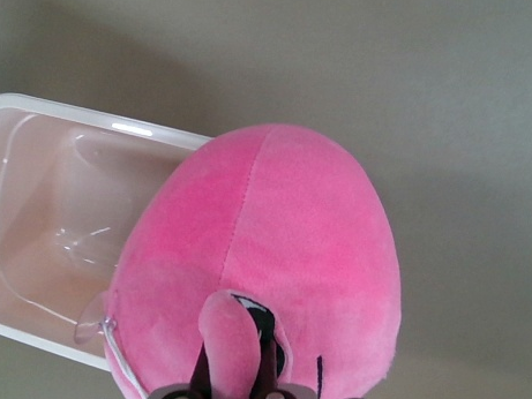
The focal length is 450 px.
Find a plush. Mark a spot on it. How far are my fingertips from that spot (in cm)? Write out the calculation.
Where the fingertips would meet: pixel (238, 363), depth ≈ 16.4 cm
Plush: pixel (263, 236), depth ≈ 18.9 cm
Forward = object depth - fingertip depth = 18.9 - 16.4 = 2.5 cm
Right of the fingertips ≈ 0.9 cm
Down from the fingertips ≈ -4.5 cm
Total distance = √(forward² + right² + down²) = √(2.5² + 0.9² + (-4.5)²) = 5.2 cm
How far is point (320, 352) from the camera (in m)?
0.182
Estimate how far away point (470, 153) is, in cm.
47.1
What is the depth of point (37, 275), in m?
0.512
